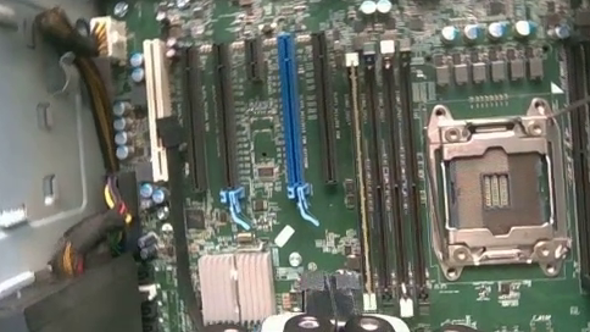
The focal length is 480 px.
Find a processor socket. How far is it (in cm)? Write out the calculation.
Position in the image: (494, 167)
Endpoints: (493, 119), (502, 262)
Span in the image = √((502 − 493)² + (262 − 119)²) = 143 px
Actual span ≈ 8.3 cm
Depth = focal length × actual span ÷ span in the image = 480 × 8.3 ÷ 143 = 27.9 cm
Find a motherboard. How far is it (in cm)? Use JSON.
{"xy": [421, 122], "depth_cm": 28.4}
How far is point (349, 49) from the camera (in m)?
0.290
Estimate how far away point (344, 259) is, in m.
0.291
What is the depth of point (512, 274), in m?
0.279
